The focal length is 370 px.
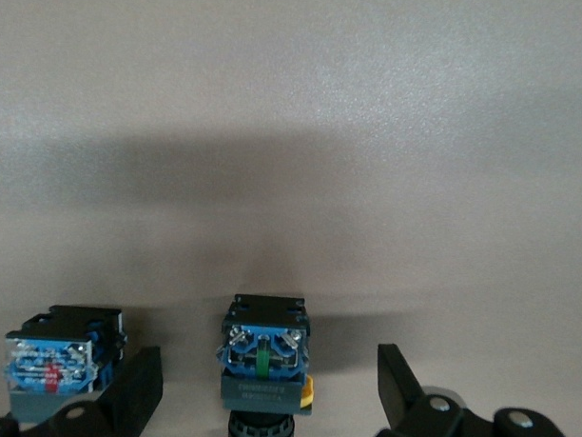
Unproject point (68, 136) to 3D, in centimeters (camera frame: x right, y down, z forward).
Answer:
(-9.2, -3.4, 15.3)

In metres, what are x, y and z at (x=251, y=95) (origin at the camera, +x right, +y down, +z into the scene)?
(-0.016, -0.049, 0.148)

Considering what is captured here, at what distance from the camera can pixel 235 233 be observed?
0.161m

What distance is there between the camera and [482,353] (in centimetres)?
17.3

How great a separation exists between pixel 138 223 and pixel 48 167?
0.044 m

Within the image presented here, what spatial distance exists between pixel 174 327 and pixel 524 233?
0.164 m

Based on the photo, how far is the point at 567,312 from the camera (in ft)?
0.551

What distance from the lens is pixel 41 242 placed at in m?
0.163

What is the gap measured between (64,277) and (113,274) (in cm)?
2.3

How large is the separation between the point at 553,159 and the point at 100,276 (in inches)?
8.04

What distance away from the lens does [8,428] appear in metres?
0.097

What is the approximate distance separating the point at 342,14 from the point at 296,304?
0.120m

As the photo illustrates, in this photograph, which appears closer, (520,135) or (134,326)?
(520,135)

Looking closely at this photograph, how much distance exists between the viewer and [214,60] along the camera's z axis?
145 mm

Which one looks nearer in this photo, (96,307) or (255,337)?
(255,337)

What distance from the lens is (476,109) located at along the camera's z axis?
0.486 feet

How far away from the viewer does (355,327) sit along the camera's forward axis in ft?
0.562

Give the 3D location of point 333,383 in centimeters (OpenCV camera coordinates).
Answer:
(2.1, 8.0, 17.8)

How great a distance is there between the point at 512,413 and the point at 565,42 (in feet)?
0.453

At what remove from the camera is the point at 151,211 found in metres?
0.160

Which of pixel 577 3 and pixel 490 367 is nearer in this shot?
pixel 577 3
